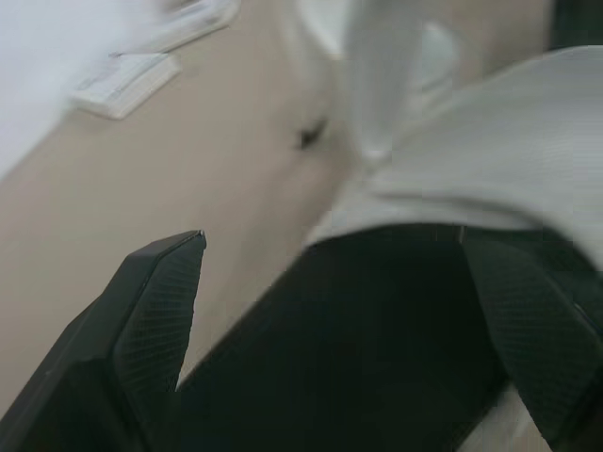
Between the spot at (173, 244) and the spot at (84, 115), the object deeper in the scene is the spot at (84, 115).
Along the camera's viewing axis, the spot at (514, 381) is 7.5 centimeters out.
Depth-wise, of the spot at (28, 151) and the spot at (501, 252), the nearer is the spot at (501, 252).
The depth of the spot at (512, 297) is 7.7 centimeters.
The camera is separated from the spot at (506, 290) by 7.9 centimeters.
